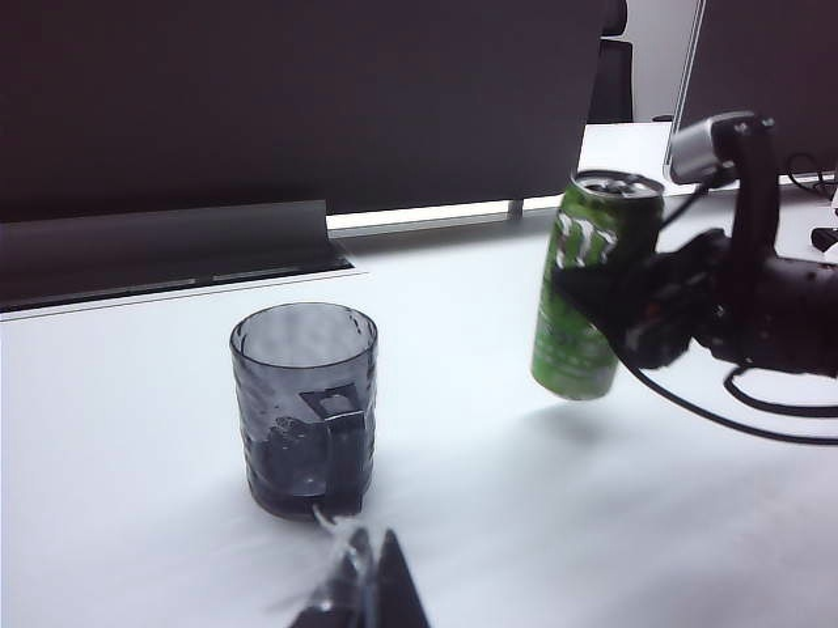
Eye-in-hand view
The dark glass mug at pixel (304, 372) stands 0.09 m high.
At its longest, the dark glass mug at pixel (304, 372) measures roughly 0.12 m.
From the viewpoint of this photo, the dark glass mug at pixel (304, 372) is 0.28 m away.
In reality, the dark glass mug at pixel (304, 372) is 0.07 m wide.
